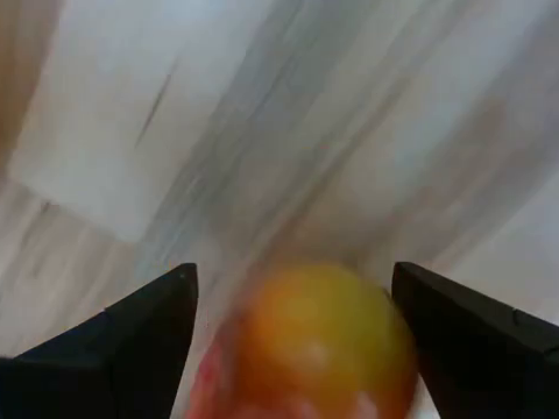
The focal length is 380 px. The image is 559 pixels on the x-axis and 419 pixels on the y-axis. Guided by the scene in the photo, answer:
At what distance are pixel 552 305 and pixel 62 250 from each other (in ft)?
0.519

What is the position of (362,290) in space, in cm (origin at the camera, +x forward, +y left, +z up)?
(9.3, -2.0, -2.0)

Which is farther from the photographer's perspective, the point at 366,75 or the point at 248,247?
the point at 248,247

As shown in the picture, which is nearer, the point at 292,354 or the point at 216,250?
the point at 292,354

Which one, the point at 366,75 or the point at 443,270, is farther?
the point at 443,270

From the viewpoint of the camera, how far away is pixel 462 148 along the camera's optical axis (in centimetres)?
10.1

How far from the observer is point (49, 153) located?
0.338 feet

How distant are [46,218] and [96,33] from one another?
5.7 centimetres

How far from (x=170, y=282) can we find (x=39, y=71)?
0.209ft

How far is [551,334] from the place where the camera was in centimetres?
6.6

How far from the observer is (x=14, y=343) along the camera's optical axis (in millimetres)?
134

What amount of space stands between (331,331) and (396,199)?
0.044 m

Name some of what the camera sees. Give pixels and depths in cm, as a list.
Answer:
- fruit (323, 339): 8.2 cm

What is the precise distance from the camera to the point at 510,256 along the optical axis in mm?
115

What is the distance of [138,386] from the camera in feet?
0.218

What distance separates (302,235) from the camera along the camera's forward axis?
113mm

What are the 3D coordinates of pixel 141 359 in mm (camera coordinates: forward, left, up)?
(67, 25, -27)

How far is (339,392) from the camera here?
78 millimetres
